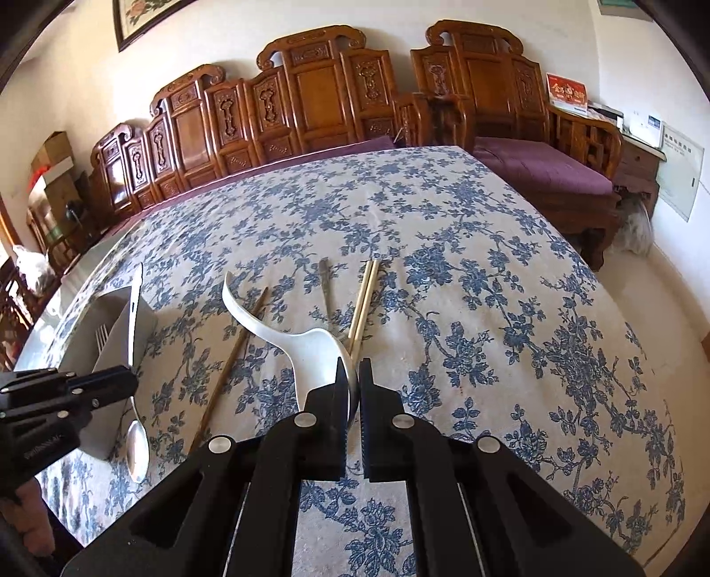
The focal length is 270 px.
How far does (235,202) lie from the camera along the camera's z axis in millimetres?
515

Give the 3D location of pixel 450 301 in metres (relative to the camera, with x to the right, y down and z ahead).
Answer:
(0.086, 0.002, 0.232)

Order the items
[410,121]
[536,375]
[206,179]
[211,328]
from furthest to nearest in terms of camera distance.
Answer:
1. [206,179]
2. [410,121]
3. [211,328]
4. [536,375]

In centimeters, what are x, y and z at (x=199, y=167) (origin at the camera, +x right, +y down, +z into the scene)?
(-83.1, -71.1, 117.6)

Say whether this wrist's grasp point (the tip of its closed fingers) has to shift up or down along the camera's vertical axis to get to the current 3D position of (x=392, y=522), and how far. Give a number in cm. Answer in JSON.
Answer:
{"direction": "down", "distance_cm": 9.4}

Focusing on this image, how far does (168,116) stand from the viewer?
999mm

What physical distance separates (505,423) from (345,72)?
4.505 feet

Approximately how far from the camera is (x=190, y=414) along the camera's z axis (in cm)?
19.0

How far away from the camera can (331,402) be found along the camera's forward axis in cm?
9.0

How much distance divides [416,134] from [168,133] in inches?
53.13

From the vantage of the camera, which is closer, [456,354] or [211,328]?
[456,354]

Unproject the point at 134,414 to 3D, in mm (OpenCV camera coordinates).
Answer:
(-222, 116, 191)

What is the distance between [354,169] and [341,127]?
0.770 metres

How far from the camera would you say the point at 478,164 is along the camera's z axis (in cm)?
47.2

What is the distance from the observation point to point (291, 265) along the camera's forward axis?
0.310m

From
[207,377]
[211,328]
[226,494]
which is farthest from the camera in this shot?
[211,328]

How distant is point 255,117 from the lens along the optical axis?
3.452ft

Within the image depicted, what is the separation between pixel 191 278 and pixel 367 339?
0.900 feet

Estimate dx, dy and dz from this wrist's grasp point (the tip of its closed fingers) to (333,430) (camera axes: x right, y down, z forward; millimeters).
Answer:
(-7, 4, -51)

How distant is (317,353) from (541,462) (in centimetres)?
16.3

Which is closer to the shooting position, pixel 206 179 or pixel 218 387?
pixel 218 387

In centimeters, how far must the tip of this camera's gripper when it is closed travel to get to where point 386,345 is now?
8.7

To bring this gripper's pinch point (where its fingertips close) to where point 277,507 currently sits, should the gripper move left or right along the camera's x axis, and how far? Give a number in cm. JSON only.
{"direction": "left", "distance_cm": 1.8}

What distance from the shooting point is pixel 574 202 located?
25.30 inches

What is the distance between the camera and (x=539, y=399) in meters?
0.153

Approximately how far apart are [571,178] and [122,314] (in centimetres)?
113.0

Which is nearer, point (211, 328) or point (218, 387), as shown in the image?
point (218, 387)
